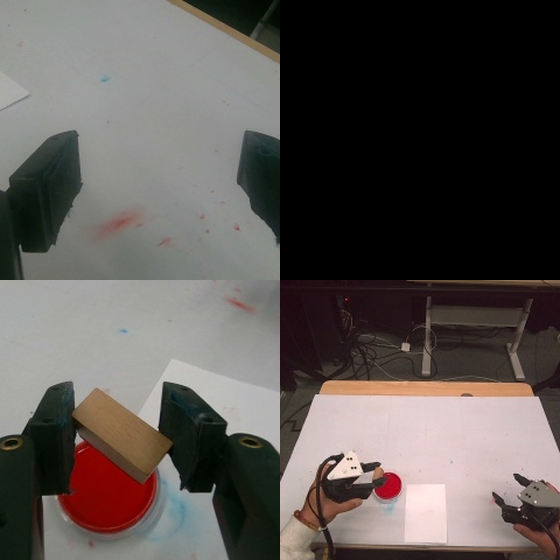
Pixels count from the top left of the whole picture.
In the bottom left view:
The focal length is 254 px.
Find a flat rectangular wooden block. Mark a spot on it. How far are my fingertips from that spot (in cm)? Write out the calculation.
Where the fingertips would meet: pixel (116, 409), depth ≈ 10.8 cm
Flat rectangular wooden block: pixel (121, 433), depth ≈ 8.6 cm
Forward = object depth − fingertip depth = 8.6 − 10.8 = -2.2 cm
Right of the fingertips ≈ 0.1 cm
Down from the fingertips ≈ 0.9 cm
Distance = √(forward² + right² + down²) = √((-2.2)² + 0.1² + 0.9²) = 2.4 cm
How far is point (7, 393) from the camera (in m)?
0.27
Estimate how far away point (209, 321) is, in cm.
30.2
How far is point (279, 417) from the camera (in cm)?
22.1
